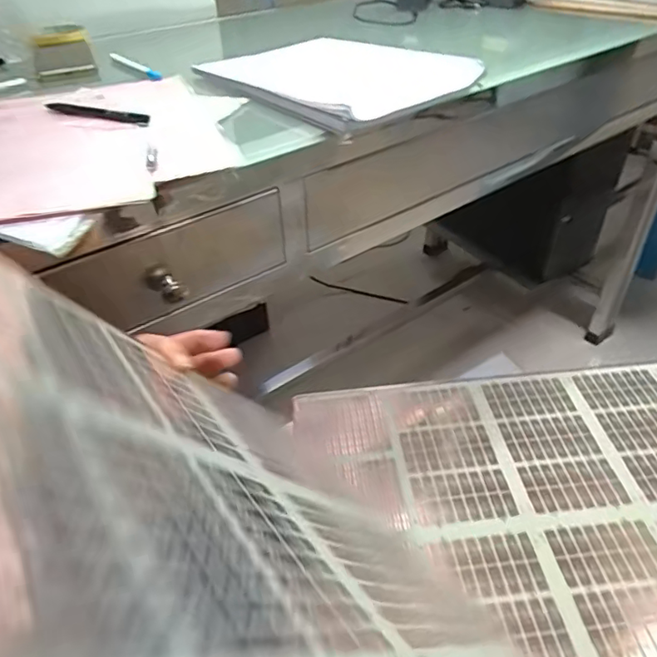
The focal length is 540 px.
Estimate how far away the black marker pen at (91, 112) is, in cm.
53.9
